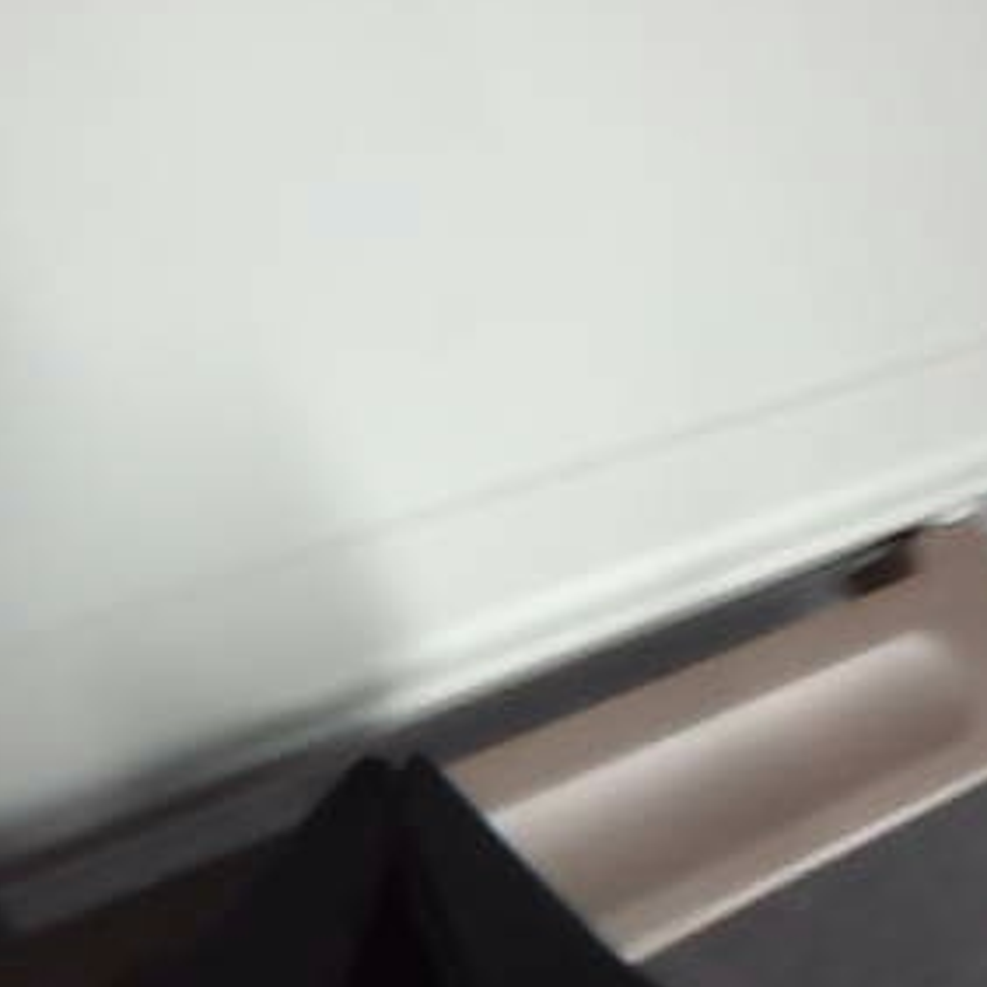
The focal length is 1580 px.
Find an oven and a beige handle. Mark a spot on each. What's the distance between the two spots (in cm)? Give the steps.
Oven: pixel (295, 176), depth: about 14.3 cm
Beige handle: pixel (785, 750), depth: about 15.2 cm
Offset across the image: about 7.1 cm
Depth offset = 15.2 - 14.3 = 0.9 cm
Straight-line distance = sqrt(offset across the image^2 + depth offset^2) = sqrt(7.1^2 + 0.9^2) = 7.2 cm
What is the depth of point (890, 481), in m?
0.156
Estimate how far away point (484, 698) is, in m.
0.146
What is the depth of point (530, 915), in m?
0.102
